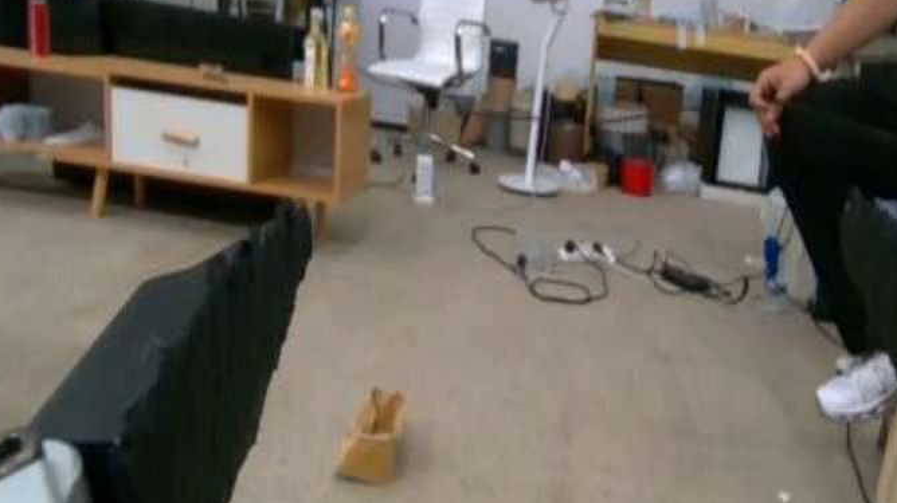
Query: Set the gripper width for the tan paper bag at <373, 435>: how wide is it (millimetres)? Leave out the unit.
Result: 85
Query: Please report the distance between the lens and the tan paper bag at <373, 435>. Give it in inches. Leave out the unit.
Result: 41.6
